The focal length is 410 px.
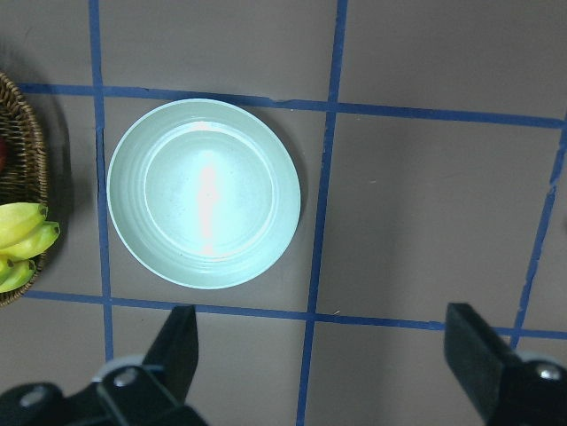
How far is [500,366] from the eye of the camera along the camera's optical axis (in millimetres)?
108

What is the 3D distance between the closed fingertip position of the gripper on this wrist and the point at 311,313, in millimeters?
326

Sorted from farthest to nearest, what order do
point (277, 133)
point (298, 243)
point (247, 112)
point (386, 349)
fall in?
point (386, 349)
point (298, 243)
point (277, 133)
point (247, 112)

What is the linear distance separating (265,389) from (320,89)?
0.35 meters

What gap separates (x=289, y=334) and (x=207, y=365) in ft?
0.35

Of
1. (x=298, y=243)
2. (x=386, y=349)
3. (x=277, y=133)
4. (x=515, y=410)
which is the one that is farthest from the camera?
(x=386, y=349)

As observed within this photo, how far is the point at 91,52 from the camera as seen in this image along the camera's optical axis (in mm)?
406

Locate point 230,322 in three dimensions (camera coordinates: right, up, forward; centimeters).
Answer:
(-6.9, -12.8, 48.0)

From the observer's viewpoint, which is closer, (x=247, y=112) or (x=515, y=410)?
(x=515, y=410)

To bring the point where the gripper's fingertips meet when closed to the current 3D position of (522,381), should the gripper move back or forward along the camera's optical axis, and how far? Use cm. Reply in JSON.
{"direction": "back", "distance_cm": 6.2}

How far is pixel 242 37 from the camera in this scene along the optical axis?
1.309ft

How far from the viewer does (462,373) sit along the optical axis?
0.427 ft

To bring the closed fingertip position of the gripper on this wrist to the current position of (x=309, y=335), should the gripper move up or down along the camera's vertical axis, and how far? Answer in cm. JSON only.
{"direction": "down", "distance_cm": 10.6}

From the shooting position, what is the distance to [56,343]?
49.4 centimetres

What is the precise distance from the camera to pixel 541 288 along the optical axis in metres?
0.46

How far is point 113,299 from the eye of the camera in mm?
476

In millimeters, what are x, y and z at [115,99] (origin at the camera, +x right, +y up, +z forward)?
(-176, 112, 417)

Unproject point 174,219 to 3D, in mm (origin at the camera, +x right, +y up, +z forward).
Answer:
(-124, -8, 441)

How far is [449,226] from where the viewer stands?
0.44 m

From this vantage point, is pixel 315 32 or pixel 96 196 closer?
pixel 315 32

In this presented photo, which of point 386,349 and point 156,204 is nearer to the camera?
point 156,204

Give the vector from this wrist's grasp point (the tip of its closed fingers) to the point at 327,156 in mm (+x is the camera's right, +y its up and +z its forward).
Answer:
(26, 95, 267)

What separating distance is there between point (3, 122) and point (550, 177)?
1.845 feet

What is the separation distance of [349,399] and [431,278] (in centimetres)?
18.2

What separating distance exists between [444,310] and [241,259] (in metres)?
0.24

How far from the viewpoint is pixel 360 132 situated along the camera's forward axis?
419 mm

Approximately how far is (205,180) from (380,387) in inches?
12.64
